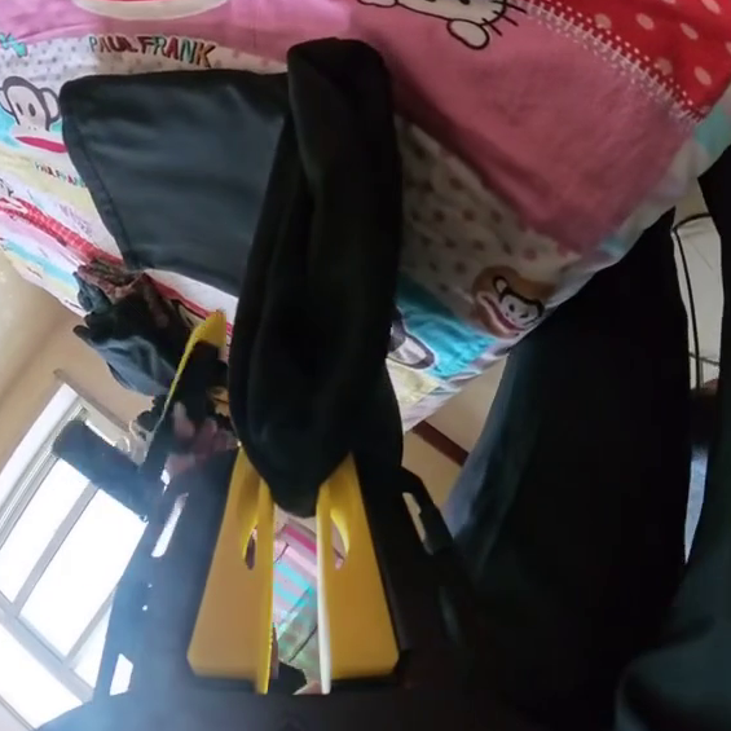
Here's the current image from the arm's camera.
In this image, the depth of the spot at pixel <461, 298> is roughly 25.5 centimeters.
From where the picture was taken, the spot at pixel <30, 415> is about 122.3 centimeters away.
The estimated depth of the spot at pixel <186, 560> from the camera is 6.3 centimeters.
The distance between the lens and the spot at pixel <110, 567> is 124.4 centimeters.
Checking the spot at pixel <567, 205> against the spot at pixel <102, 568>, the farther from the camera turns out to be the spot at pixel <102, 568>.
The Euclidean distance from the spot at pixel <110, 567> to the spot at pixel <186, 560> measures 187.7 centimeters.
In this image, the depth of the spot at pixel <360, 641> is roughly 5.5 centimeters.
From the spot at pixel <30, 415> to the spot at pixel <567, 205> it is 198.5 centimeters.
